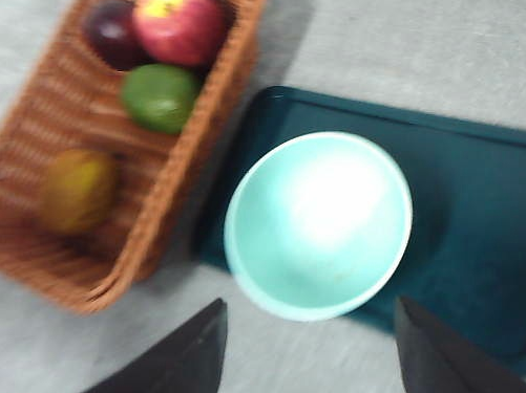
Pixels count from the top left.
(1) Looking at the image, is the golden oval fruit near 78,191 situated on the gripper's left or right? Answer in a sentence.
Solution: Aligning the TCP with the golden oval fruit near 78,191 requires a shift to the left.
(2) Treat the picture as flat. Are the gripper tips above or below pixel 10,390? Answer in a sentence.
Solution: The gripper tips appear above pixel 10,390 in the picture.
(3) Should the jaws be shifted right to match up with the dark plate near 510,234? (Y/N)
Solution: Y
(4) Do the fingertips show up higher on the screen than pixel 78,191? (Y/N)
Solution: N.
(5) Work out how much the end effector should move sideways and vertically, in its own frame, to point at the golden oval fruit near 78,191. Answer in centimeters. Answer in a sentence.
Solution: It's 17.8 centimeters left and 5.4 centimeters down in the gripper's frame.
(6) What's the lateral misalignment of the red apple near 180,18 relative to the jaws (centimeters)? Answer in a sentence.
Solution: In the left-right direction, the red apple near 180,18 is displaced from the claw by 9.9 centimeters left.
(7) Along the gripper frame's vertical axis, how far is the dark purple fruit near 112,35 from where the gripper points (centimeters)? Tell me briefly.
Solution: It's 5.7 centimeters up in the gripper's frame.
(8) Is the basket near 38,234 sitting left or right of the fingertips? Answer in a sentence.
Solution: Relative to the end effector, the basket near 38,234 falls on the left.
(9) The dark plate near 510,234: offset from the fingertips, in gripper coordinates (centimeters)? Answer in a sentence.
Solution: Move the gripper 13.4 centimeters right, 6.3 centimeters down and 18.2 centimeters forward.
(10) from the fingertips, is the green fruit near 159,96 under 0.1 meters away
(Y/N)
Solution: N
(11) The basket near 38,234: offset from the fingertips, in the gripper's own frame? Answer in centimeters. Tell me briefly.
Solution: You'd move 23.8 centimeters left, 10.7 centimeters down and 27.5 centimeters forward.
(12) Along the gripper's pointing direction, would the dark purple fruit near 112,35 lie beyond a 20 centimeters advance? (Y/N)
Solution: Y
